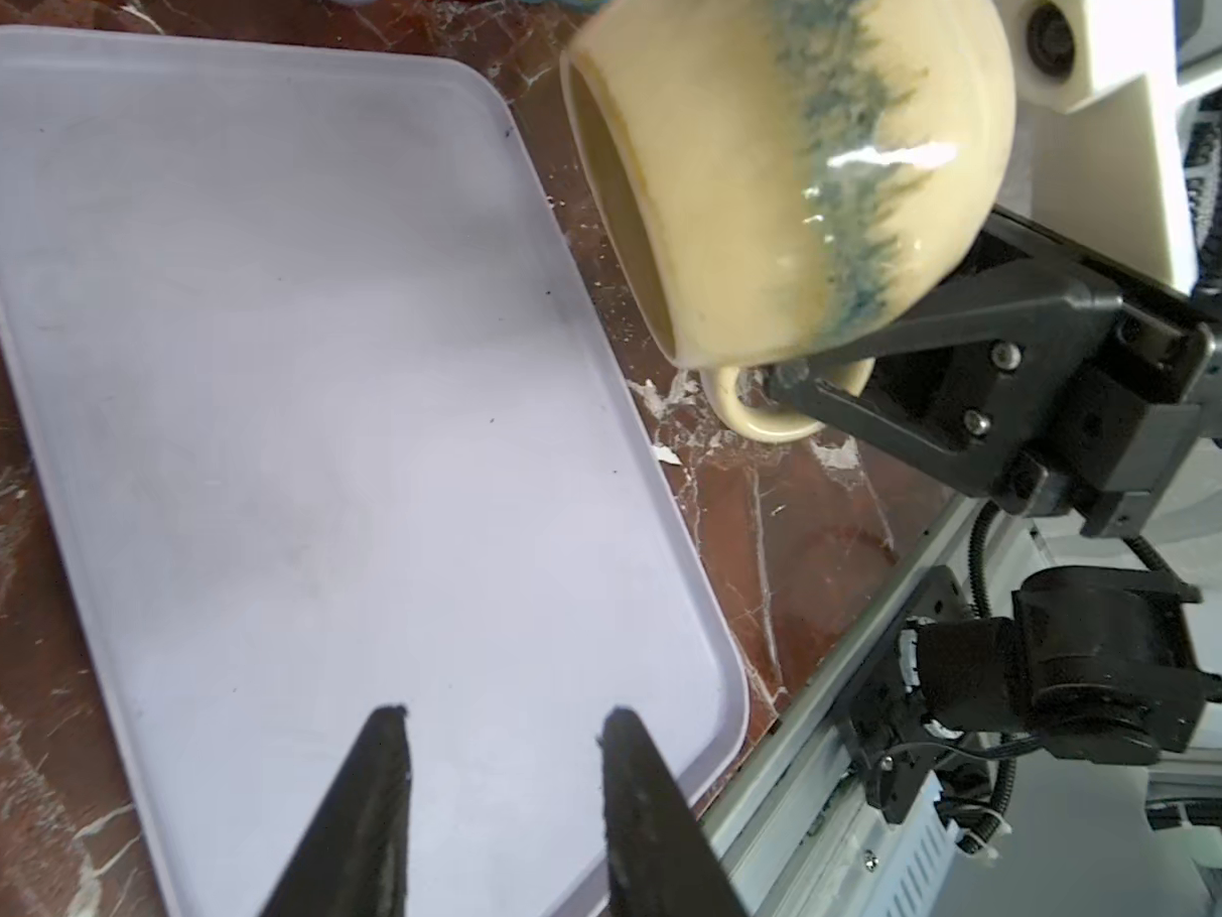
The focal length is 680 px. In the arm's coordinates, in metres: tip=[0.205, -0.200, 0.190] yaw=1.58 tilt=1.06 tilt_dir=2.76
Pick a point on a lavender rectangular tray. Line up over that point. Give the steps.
Lavender rectangular tray: at (284, 388)
Where the gripper would land: (207, 744)
Offset right in the image ≈ 0.007 m
Offset up in the image ≈ 0.123 m
Image right, in the arm's axes = (cos(yaw), sin(yaw)) = (cos(1.58), sin(1.58)) = (-0.009, 1.000)
Image up, in the arm's axes = (-sin(yaw), cos(yaw)) = (-1.000, -0.009)
Move = offset right · image right + offset up · image up = 0.007 · (-0.009, 1.000) + 0.123 · (-1.000, -0.009) = (-0.123, 0.006) m
New position = tip + move = (0.205, -0.200) + (-0.123, 0.006) = (0.082, -0.194) m
Distance to move = √((-0.123)² + 0.006²) = 0.123 m
Lined up already (within 0.02 m)? 0.123 ≥ 0.02, so no
